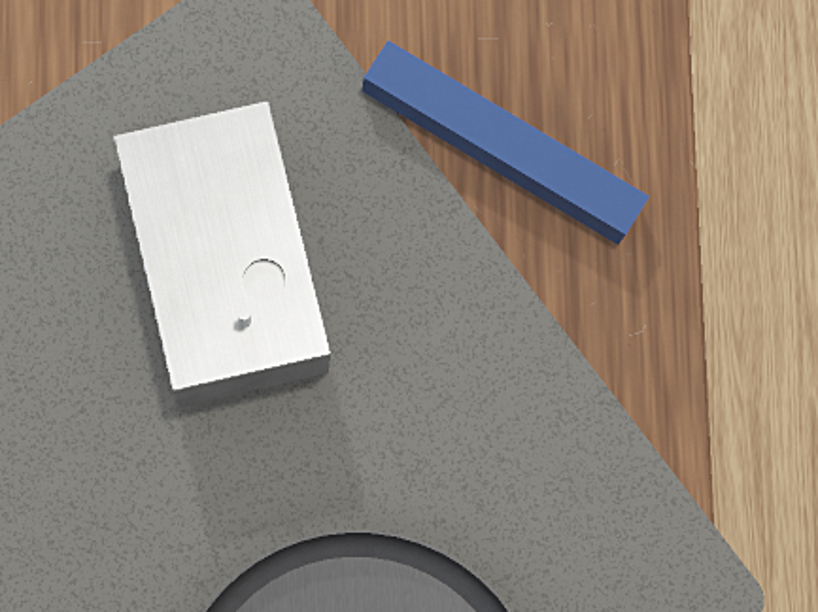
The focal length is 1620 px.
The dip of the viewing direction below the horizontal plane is 76°.
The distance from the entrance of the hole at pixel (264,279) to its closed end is 0.4 cm.
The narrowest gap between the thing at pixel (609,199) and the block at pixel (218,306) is 4.9 cm.
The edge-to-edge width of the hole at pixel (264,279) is 1.9 cm.
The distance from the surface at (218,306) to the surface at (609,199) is 19.2 cm.
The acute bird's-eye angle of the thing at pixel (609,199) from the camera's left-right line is 31°.
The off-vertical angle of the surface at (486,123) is 90°.
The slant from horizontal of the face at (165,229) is 0°.
